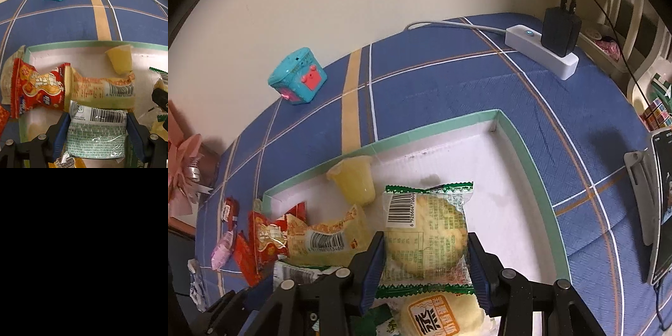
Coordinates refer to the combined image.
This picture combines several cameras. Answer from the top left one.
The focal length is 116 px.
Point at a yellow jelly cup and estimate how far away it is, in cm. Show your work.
Pixel: (120, 61)
Edges: (118, 46), (120, 75)
Size in pixels = sqrt((120 - 118)^2 + (75 - 46)^2) = 29 px
Actual size ≈ 4.3 cm
Distance from the camera = focal length * actual size / size in pixels = 116 * 4.3 / 29 = 17.2 cm
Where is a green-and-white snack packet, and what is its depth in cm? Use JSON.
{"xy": [96, 132], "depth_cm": 9.4}
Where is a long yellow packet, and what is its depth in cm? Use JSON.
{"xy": [103, 87], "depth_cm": 12.9}
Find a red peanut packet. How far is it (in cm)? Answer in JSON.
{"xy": [35, 87], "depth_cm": 11.6}
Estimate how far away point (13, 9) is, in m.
0.21
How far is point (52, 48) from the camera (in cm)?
16.1
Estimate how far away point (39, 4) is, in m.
0.22
